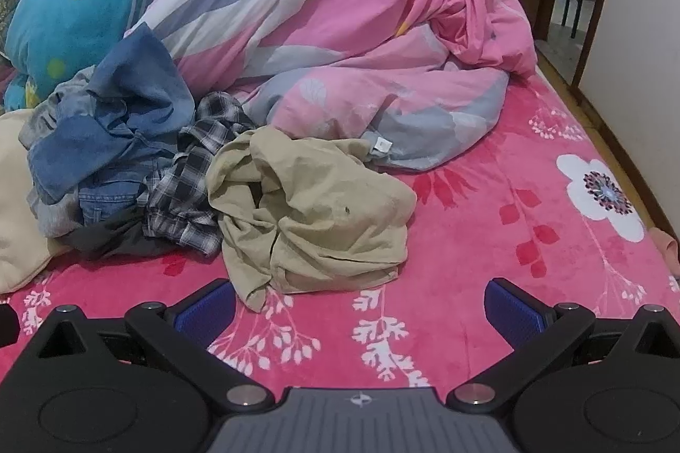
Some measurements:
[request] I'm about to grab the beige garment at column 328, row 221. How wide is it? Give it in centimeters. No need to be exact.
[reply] I'd say 30cm.
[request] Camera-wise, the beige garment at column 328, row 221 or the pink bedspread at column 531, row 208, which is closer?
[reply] The beige garment is nearer.
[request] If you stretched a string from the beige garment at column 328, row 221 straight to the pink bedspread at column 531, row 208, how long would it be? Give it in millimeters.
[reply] My estimate is 402mm.
